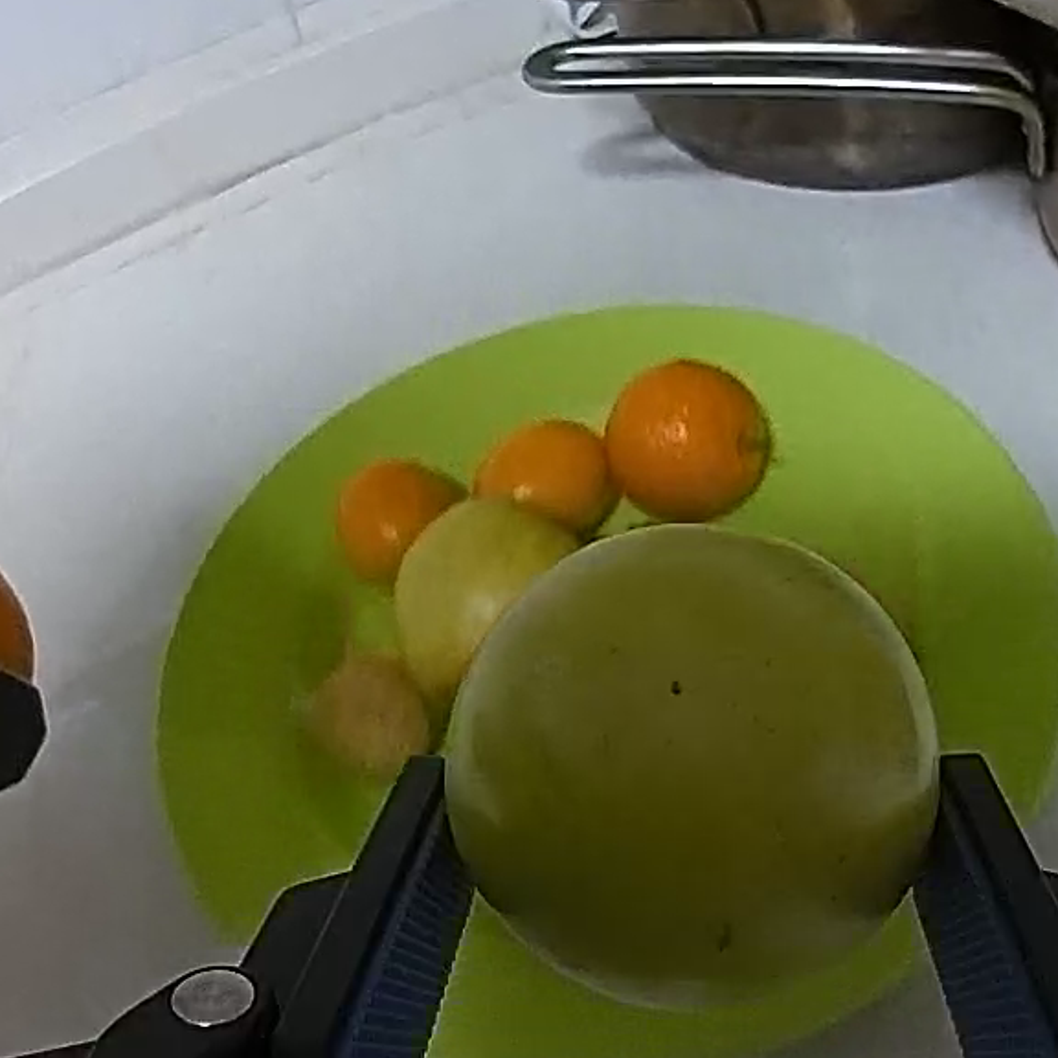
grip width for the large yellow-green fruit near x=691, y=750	46 mm.
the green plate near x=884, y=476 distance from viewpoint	290 mm.
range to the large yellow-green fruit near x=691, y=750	93 mm.
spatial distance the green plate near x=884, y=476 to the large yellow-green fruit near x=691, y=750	204 mm.
